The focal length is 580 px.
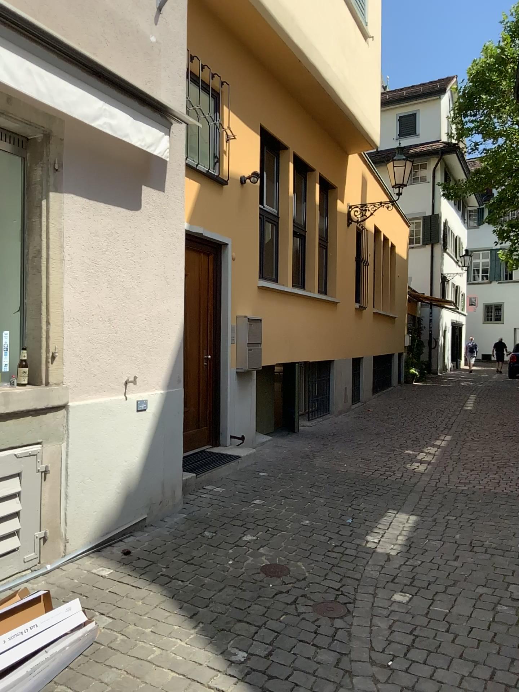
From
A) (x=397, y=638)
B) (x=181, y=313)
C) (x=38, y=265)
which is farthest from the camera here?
(x=181, y=313)

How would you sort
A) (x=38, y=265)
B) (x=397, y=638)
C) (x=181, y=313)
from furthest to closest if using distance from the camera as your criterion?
(x=181, y=313)
(x=38, y=265)
(x=397, y=638)

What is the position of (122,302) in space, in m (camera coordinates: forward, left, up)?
(4.05, 0.97, 0.29)

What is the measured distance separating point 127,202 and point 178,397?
5.11 feet

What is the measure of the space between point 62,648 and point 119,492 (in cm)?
165

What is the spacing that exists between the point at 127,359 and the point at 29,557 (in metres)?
1.42

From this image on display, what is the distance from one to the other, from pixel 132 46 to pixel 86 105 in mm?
962

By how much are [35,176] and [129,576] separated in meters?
2.47

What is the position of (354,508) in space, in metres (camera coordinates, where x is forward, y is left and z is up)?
(4.96, -0.80, -1.41)

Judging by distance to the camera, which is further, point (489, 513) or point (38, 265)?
point (489, 513)

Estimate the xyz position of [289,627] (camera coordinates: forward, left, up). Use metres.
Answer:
(2.97, -0.15, -1.46)

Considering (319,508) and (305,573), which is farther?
(319,508)

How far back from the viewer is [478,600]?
3.29 meters

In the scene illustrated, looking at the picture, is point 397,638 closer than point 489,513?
Yes

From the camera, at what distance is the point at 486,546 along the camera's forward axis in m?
4.09

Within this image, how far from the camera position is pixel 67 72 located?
130 inches

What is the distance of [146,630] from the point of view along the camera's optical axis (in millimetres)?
2848

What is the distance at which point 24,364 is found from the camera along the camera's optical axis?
3.59 meters

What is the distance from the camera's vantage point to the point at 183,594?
3230mm

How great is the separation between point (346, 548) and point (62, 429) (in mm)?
2100

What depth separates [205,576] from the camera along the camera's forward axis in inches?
137

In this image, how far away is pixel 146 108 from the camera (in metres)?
4.07

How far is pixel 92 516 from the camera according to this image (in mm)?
3818
